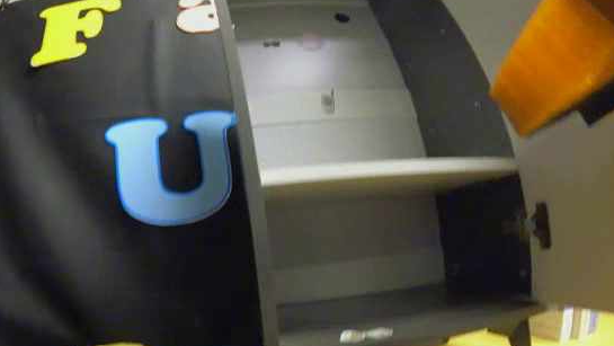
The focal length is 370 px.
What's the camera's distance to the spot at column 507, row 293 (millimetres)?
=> 459 millimetres
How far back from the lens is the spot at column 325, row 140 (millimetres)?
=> 700 millimetres
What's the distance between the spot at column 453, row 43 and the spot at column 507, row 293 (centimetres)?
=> 44.4 centimetres
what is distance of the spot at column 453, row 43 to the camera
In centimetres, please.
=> 54.3 centimetres
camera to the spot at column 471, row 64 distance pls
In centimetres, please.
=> 51.3 centimetres
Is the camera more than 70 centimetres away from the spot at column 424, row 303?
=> No
